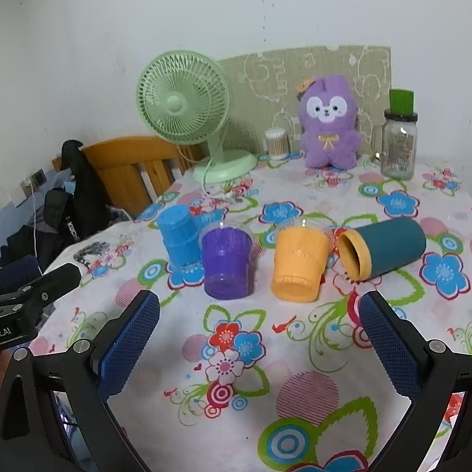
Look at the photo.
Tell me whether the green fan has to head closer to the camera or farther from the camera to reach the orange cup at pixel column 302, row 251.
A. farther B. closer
B

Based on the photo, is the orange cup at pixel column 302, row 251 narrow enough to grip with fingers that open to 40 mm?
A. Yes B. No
B

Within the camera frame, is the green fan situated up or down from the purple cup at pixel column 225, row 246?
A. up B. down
A

